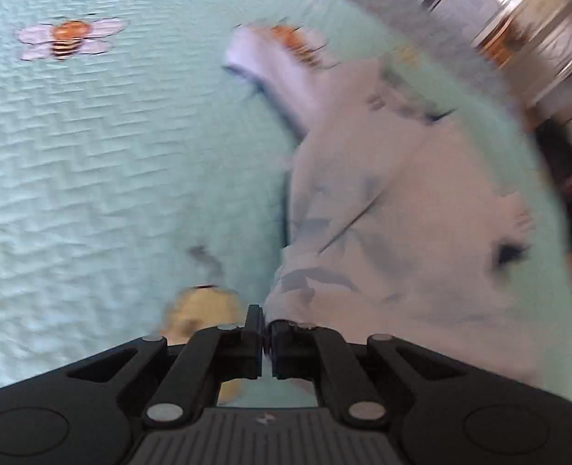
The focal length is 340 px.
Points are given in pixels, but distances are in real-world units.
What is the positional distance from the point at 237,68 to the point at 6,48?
0.300m

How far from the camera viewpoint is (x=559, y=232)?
754 millimetres

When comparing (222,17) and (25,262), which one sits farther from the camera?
(222,17)

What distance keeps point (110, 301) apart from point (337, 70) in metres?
0.424

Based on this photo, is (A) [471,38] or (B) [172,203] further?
(A) [471,38]

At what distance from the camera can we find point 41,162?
234mm

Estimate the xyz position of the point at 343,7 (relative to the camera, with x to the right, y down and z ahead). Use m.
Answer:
(0.147, -0.542, 0.695)

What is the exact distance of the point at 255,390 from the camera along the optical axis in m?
0.232

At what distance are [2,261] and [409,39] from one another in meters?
1.018

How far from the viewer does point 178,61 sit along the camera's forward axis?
1.185 ft

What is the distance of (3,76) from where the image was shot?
0.244 m

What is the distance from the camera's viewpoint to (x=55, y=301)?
197 mm

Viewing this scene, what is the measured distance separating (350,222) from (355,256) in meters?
0.038

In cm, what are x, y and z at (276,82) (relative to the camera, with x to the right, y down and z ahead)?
(-1.0, -18.4, 39.3)

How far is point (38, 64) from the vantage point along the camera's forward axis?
271 millimetres

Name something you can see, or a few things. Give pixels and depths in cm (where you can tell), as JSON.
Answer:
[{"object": "shirt", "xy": [399, 211]}, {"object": "quilt", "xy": [40, 156], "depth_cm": 23.5}]

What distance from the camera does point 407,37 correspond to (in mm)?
820

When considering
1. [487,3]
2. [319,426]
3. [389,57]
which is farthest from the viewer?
[487,3]
